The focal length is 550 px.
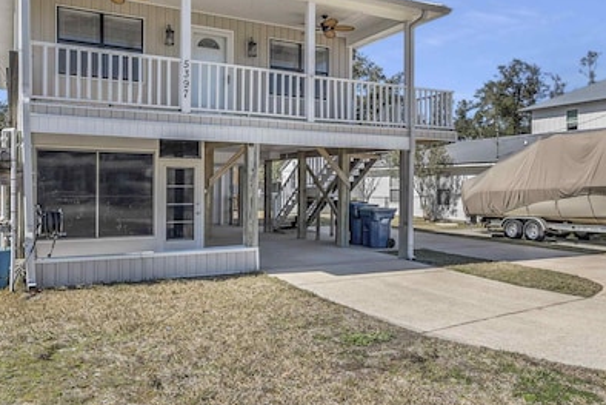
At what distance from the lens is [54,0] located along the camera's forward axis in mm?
10679

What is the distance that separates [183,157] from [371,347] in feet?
22.7

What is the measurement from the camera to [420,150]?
25940 mm

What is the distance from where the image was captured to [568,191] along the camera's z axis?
16.2m

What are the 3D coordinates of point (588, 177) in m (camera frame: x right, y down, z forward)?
(8.30, -0.72, 15.72)

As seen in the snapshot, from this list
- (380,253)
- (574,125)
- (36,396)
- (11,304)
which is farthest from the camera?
(574,125)

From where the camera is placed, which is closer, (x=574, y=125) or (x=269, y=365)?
(x=269, y=365)

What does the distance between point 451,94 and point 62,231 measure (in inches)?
341

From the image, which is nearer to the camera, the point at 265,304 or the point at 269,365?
the point at 269,365

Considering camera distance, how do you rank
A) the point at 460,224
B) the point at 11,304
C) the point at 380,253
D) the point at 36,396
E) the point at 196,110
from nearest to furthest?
the point at 36,396 < the point at 11,304 < the point at 196,110 < the point at 380,253 < the point at 460,224

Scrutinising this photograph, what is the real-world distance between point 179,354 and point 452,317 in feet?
11.9

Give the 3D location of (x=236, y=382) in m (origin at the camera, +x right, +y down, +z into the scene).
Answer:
(-0.57, 1.53, 4.73)

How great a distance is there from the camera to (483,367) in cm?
521

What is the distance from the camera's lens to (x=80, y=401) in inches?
170

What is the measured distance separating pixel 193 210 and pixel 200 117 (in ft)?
8.20

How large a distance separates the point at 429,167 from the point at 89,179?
58.6 ft

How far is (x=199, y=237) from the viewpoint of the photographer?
11494 mm

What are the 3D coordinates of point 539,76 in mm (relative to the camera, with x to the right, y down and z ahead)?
(19713, -10534, 44953)

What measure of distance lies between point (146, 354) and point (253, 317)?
1737mm

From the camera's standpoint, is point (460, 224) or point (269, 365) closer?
point (269, 365)

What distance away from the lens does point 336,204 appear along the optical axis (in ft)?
51.1

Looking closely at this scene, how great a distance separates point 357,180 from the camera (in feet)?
49.7

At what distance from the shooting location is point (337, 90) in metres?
12.3
